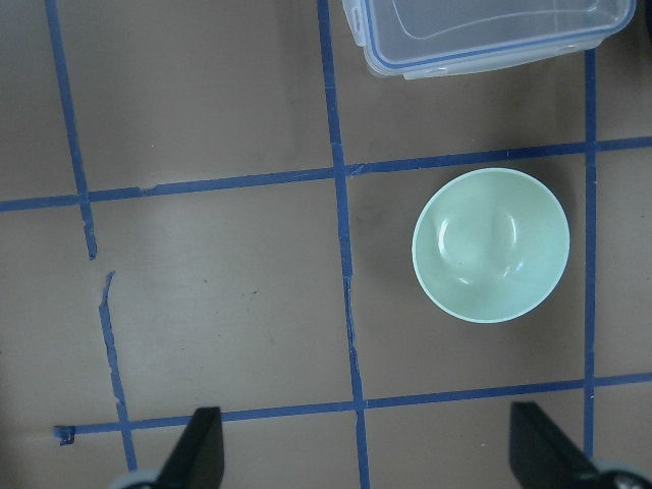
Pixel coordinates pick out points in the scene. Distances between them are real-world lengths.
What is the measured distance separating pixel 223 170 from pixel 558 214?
30.3cm

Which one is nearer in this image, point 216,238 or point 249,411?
point 216,238

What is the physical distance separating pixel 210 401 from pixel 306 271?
17.2 cm

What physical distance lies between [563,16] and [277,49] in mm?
235

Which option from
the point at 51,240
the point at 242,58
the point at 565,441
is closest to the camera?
the point at 565,441

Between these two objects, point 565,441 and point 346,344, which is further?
point 346,344

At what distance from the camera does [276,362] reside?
1.594 ft

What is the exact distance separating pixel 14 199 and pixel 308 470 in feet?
1.325

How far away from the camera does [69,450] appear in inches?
19.86

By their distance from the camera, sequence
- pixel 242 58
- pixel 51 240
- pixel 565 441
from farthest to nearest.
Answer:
pixel 51 240 → pixel 242 58 → pixel 565 441

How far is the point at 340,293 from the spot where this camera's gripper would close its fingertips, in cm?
31.2

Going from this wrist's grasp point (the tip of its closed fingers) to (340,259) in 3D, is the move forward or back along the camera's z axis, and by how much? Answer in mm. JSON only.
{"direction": "forward", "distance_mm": 306}

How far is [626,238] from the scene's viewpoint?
1.519 ft

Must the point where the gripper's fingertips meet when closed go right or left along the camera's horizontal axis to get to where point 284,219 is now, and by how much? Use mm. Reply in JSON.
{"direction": "left", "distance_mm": 54}

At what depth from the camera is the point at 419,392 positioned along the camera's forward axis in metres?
0.493

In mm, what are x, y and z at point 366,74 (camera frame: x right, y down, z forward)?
(35, -155, 434)

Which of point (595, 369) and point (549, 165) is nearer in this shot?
point (549, 165)

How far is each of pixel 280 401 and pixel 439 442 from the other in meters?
0.174

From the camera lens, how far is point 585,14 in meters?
0.354

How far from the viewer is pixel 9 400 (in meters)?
0.494

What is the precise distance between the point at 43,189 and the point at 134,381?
0.210 metres

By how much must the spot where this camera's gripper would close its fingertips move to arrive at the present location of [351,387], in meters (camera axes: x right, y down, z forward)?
(0.013, 0.091, 0.331)

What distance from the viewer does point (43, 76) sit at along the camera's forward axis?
43.3 cm

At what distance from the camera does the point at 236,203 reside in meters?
0.455

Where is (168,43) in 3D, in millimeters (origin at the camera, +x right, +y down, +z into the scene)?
(-144, -182, 428)

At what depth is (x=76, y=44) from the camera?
0.428 m

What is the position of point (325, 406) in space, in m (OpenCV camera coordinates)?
(-0.003, 0.170, 0.495)
